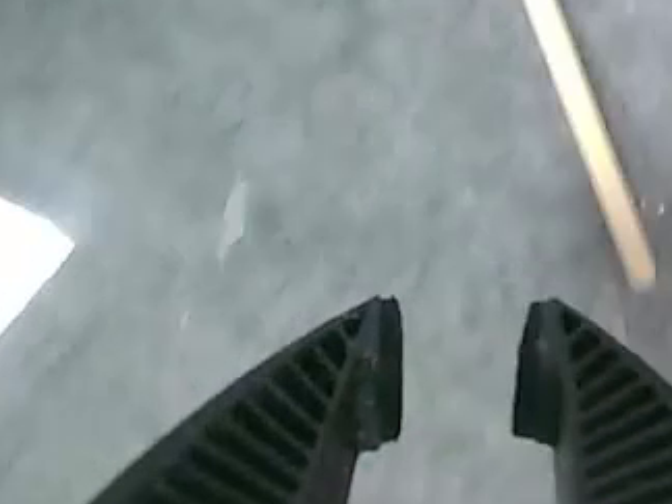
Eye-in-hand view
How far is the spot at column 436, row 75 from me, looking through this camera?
about 0.187 m
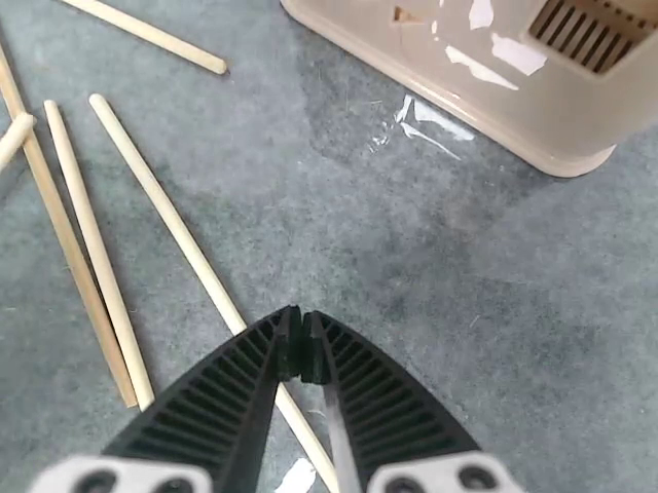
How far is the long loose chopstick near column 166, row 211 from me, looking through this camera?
about 0.180 m
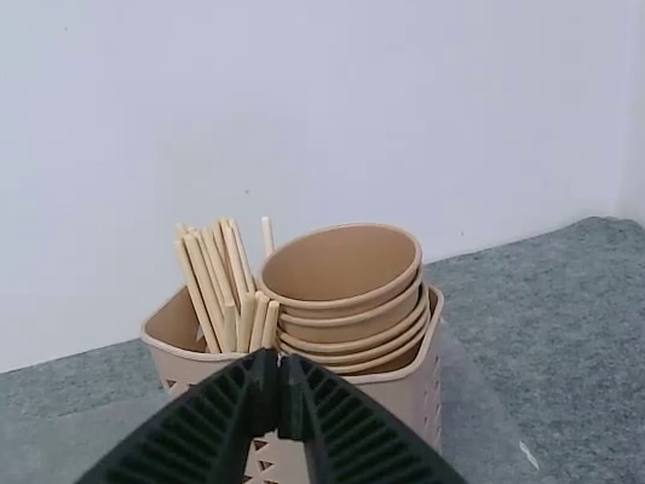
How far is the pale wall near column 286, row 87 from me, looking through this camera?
about 0.500 m
